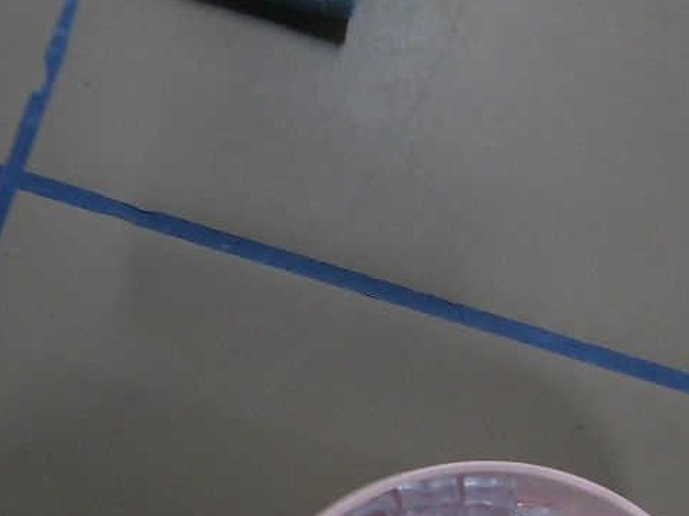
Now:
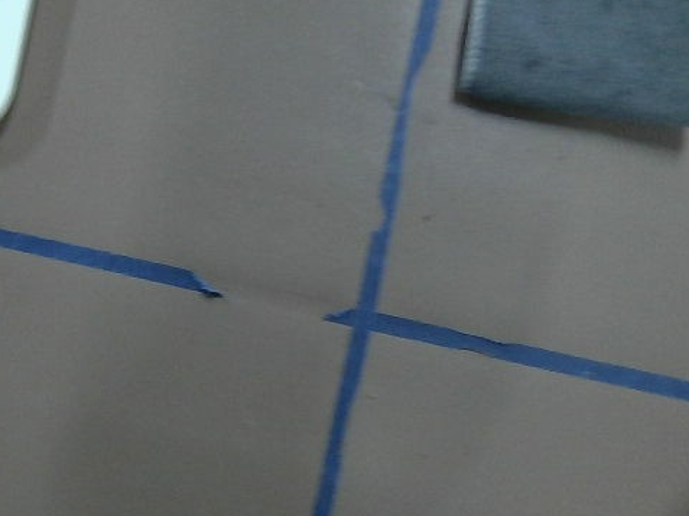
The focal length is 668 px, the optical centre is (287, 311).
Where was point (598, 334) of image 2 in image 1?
[242, 213]
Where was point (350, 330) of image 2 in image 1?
out of view
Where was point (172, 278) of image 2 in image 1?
out of view
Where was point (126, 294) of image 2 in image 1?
out of view
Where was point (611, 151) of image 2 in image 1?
[275, 38]
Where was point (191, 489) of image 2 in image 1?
out of view
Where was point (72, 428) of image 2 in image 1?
out of view
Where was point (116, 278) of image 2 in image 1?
out of view
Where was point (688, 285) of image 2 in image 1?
[334, 174]
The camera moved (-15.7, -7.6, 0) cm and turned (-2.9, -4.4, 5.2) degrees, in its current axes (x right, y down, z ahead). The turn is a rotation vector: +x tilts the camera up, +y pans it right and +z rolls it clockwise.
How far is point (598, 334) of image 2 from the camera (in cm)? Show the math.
Same point in image 1: (242, 213)
Lens distortion: small
With the camera's turn undone = (242, 213) rotated by (2.9, 4.4, -5.2) degrees = (283, 181)
Shift in x = 283 - 598 = -315 px
Pixels from centre = 283 - 287 = -4 px
Depth = (focal length · move right - pixels from centre · move ahead) / shift = (668 · (-15.7) - (-4) · 0) / (-315) = (-10487.6 - 0) / (-315) = -10487.6 / (-315) = 33.3 cm
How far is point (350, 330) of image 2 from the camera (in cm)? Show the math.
Same point in image 1: out of view, so can't triangulate
Depth by eye ≈ 34.1 cm
